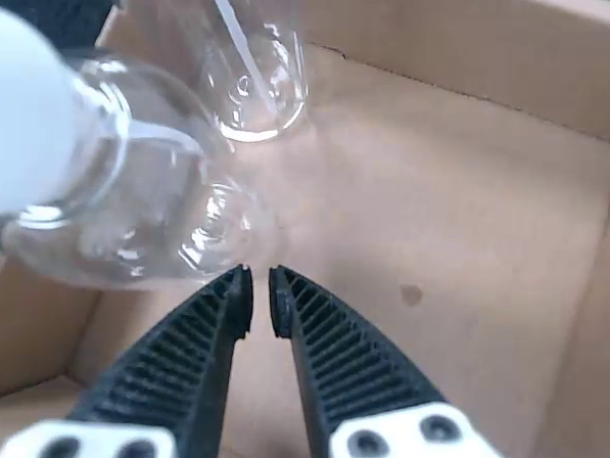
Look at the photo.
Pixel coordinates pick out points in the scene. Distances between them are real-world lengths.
Q1. If I drew a straight line from point column 438, row 374 to point column 356, row 46, how long would it be? Tell me briefly.
A1. Around 11.1 cm, point to point.

Q2. From where this photo was taken, how far away is point column 265, row 256? Answer in a sentence.
A2. The depth is 15.8 cm.

Q3. Depth of point column 438, row 374 from the viewer? Tell me briefly.
A3. Estimated at 14.8 cm.

Q4. distance from camera to point column 356, row 46? Answer in a sentence.
A4. It's 15.6 cm away.

Q5. Taking 10 cm as the threshold, is point column 242, row 233 beyond it from the camera?
A5. yes

Q6. What's the camera's distance to point column 487, row 180? Answer in a sentence.
A6. I'd say 15.5 cm.

